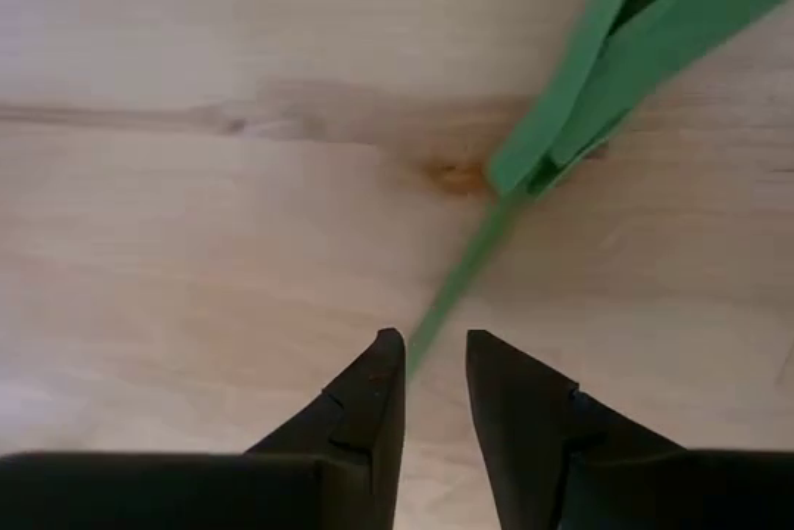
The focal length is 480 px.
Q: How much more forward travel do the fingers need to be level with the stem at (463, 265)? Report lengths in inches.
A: 0.7 in
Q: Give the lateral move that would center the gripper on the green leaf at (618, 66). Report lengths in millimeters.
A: Right by 31 mm
